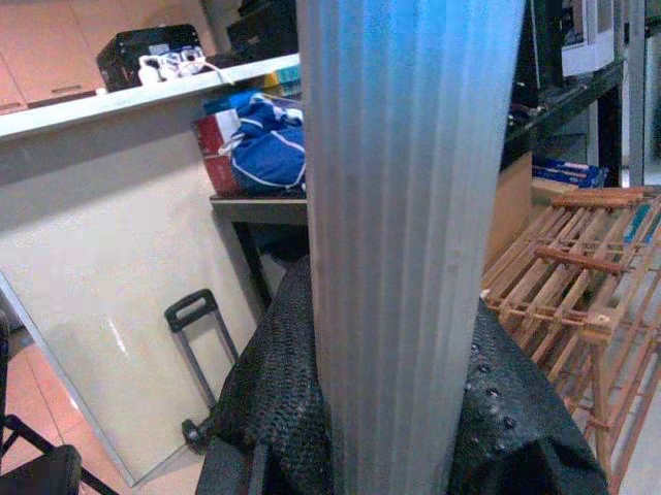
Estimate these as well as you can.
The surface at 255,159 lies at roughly 101.8cm from the camera.
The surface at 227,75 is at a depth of 104.8cm.
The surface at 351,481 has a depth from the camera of 6.6cm.
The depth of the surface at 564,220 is 99.8cm.
